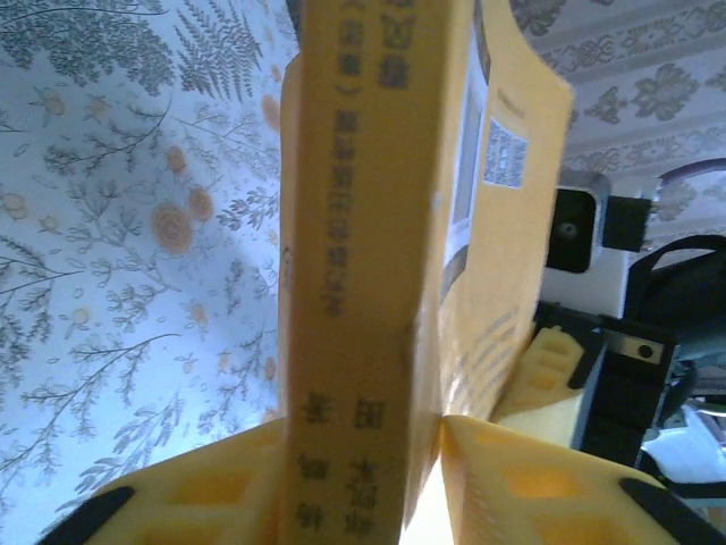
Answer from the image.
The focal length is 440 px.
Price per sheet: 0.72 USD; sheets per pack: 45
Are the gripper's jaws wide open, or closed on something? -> The jaws are closed on an object held between them.
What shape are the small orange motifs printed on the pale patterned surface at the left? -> They are roughly round.
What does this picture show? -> A gripper with yellow fingers holds a yellow book with Chinese characters on its spine, with a pale surface printed with leafy sprigs and orange flowers behind it.
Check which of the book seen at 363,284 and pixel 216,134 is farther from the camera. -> pixel 216,134
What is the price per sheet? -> 0.72 USD
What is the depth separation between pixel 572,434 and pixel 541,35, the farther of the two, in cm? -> 39.7
